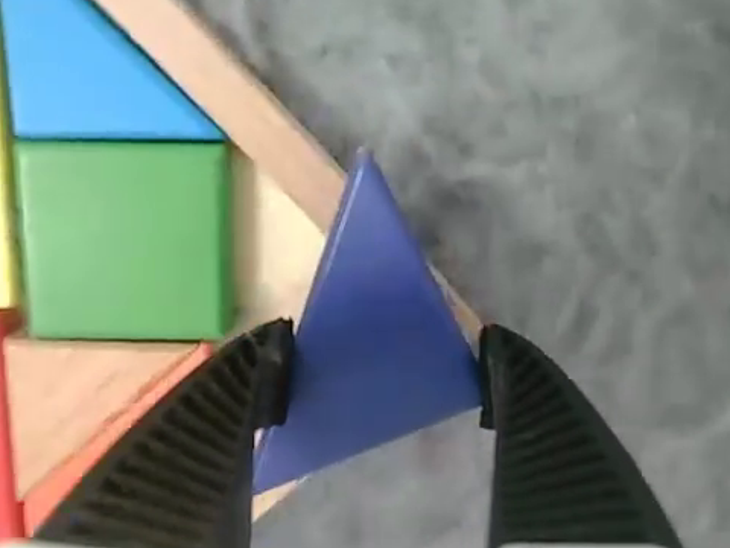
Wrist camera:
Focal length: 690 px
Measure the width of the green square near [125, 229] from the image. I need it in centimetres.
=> About 3.6 centimetres
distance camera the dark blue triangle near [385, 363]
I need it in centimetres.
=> About 11.9 centimetres
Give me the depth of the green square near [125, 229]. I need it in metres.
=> About 0.123 metres
